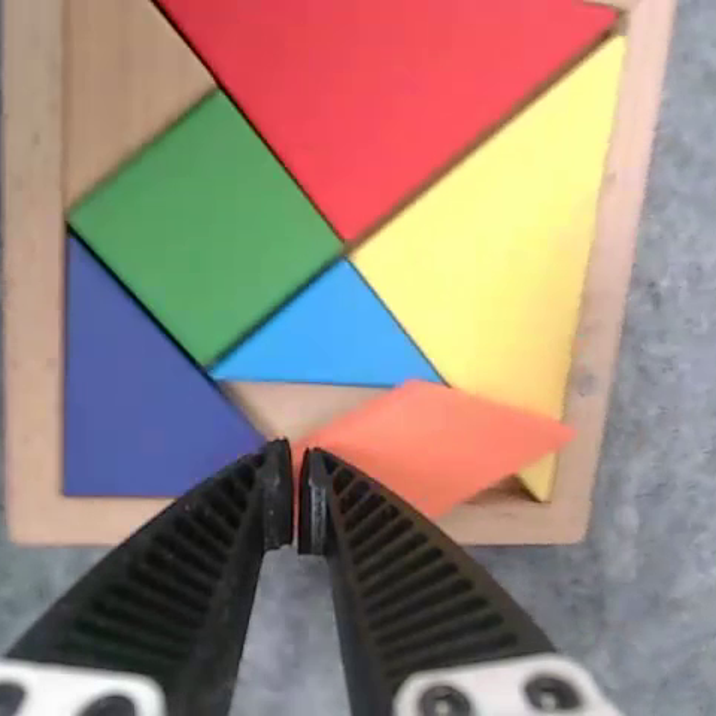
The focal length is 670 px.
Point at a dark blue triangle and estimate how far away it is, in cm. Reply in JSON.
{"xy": [132, 394], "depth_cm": 12.6}
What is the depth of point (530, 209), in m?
0.134
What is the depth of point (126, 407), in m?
0.126
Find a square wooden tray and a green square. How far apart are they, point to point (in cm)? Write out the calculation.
Square wooden tray: pixel (32, 299), depth ≈ 11.9 cm
Green square: pixel (206, 224), depth ≈ 12.1 cm
Gap across the image ≈ 3.3 cm
Depth gap = 12.1 - 11.9 = 0.2 cm
Total distance = √(gap across the image² + depth gap²) = √(3.3² + 0.2²) = 3.3 cm
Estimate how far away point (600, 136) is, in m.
0.133
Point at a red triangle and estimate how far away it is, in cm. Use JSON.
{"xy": [378, 90], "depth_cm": 12.2}
